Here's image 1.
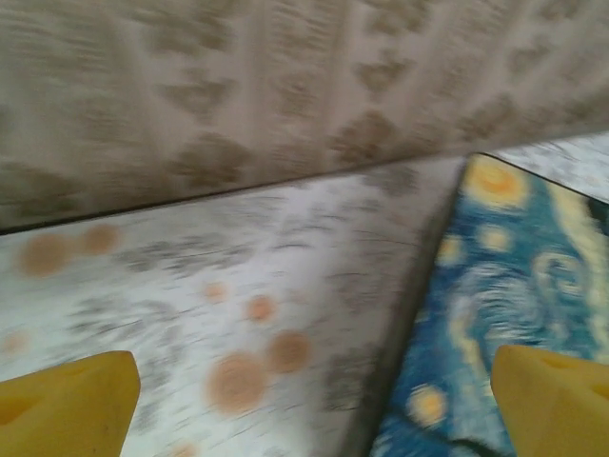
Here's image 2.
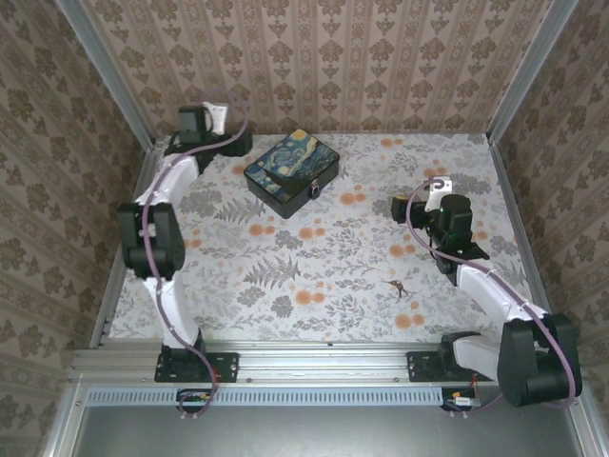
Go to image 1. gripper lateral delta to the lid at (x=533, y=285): 132 millimetres to the right
